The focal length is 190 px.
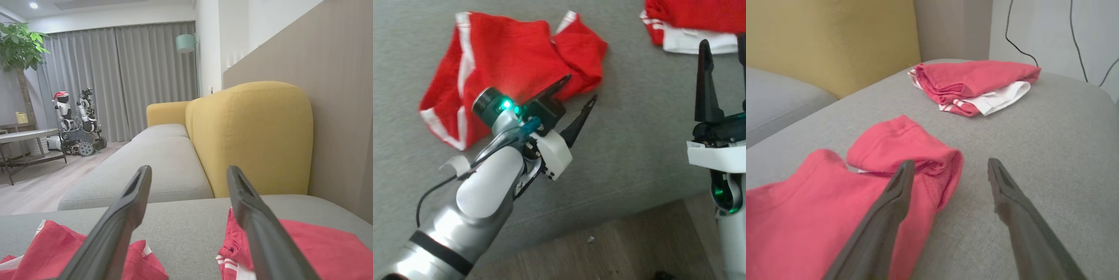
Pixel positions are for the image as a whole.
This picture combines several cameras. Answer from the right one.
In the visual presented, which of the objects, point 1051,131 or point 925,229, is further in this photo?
point 1051,131

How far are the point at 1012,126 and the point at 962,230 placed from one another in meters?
0.17

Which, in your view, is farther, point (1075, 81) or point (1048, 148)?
point (1075, 81)

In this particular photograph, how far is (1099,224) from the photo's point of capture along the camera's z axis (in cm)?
16.3

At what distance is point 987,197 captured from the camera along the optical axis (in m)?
0.18

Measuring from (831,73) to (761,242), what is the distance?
1.715 ft

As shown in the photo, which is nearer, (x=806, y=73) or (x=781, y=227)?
(x=781, y=227)

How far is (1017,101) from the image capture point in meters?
0.32

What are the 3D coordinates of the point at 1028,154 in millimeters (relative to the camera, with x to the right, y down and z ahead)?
(117, 18, 221)

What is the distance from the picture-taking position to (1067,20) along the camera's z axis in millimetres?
632

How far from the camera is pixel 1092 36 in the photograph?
611mm

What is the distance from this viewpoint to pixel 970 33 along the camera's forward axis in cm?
63.4

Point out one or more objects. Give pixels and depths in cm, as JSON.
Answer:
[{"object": "garment", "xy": [817, 210], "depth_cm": 14.2}]

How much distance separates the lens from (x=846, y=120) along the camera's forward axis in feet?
1.00

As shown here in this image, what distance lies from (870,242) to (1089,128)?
324 millimetres

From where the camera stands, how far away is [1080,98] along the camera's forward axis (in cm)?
32.5

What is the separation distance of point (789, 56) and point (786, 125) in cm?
32.6

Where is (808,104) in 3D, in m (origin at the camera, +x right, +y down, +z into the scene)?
(-0.307, -0.088, 0.501)
